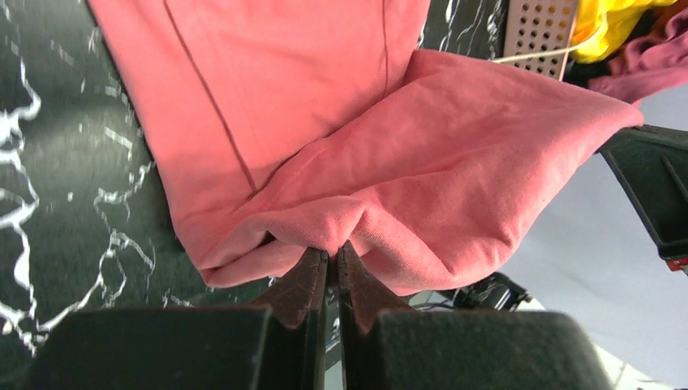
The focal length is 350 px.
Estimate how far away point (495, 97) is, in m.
0.240
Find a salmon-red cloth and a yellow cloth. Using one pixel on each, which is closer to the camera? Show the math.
Salmon-red cloth: at (333, 136), depth ≈ 28.3 cm
Yellow cloth: at (610, 40), depth ≈ 40.9 cm
Compare the depths: 28.3 < 40.9
Closer: salmon-red cloth
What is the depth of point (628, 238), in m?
0.619
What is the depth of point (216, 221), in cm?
23.7
